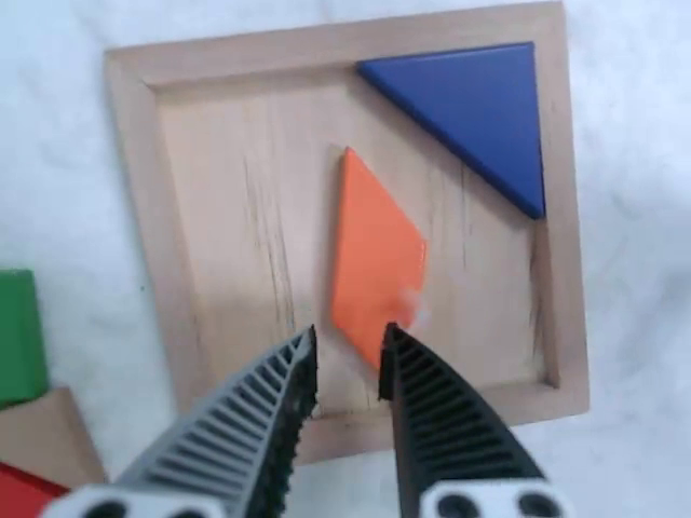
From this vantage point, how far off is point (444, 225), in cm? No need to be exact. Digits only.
14

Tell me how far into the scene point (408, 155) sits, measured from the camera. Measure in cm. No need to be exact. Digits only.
14

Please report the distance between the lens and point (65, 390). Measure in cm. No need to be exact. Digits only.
14

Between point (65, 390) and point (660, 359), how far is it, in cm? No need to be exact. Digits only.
18

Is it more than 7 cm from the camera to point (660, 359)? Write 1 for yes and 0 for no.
1

